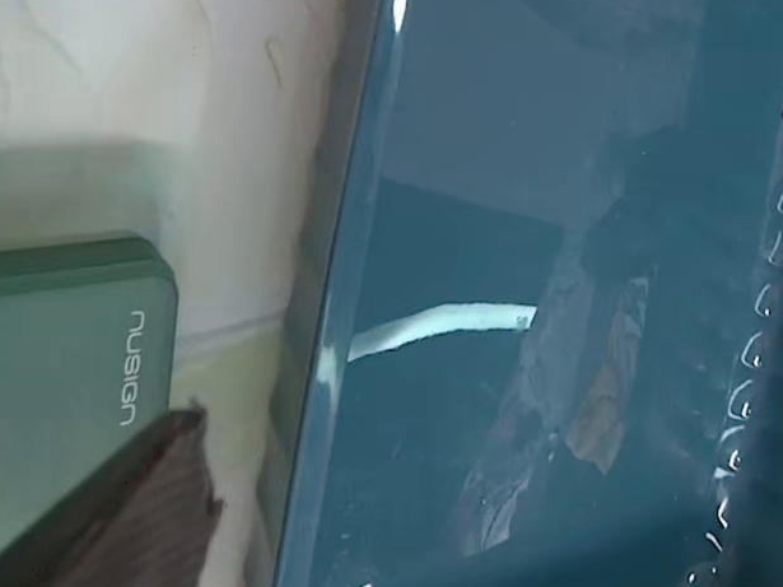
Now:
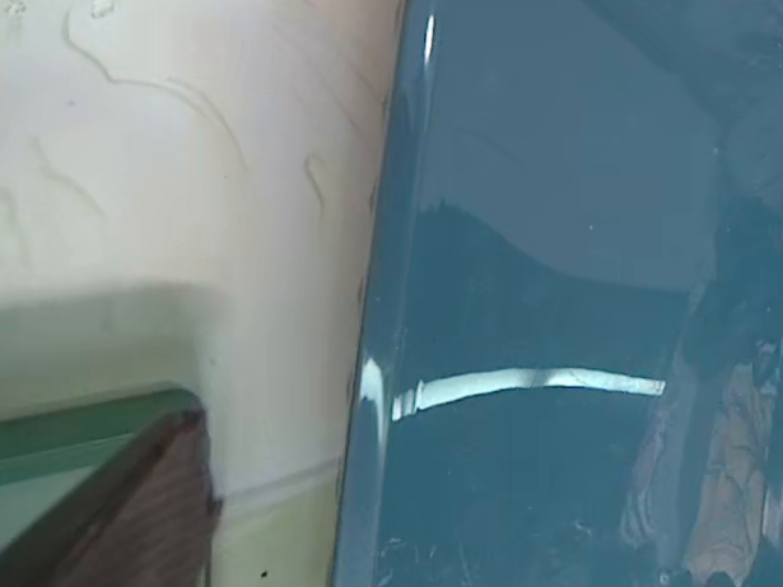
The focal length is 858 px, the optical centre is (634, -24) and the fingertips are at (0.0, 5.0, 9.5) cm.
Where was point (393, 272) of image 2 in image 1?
[366, 164]
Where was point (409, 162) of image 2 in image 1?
[385, 60]
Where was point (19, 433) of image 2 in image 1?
out of view
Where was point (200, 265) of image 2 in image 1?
[165, 127]
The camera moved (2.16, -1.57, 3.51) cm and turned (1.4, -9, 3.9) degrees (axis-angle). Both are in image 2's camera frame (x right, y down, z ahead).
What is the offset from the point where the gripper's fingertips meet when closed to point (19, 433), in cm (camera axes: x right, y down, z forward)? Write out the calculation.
Same point in image 1: out of view, so can't triangulate
Depth ≈ 18.9 cm
Right of the camera ≈ -13.6 cm
Down from the camera ≈ 9.5 cm
From the fingertips = (right, down, depth) − fingertips = (-13.6, 9.5, 18.9) − (0.0, 5.0, 9.5) = (-13.6, 4.5, 9.4) cm
If I closed now, would that point be between the fingertips? no
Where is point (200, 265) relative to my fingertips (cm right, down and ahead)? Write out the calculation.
Same point in image 1: (165, 127)
Lens distortion: small
Without the rotation = (165, 127) rotated by (-1.4, 9, -3.9) degrees = (337, 163)
Shift in x = 337 − 200 = 137 px
Pixels from centre = 337 − 634 = -297 px
Depth = (focal length × move right − pixels from centre × move ahead) / shift = (858 × 2.16 − (-297) × 3.51) / 137 = (1853.28 − (-1042.47)) / 137 = 2895.75 / 137 = 21.1 cm
Right of the camera ≈ -10.7 cm
Down from the camera ≈ 6.7 cm
From the fingertips = (right, down, depth) − fingertips = (-10.7, 6.7, 21.1) − (0.0, 5.0, 9.5) = (-10.7, 1.7, 11.6) cm
If I closed now, would that point be between the fingertips? no
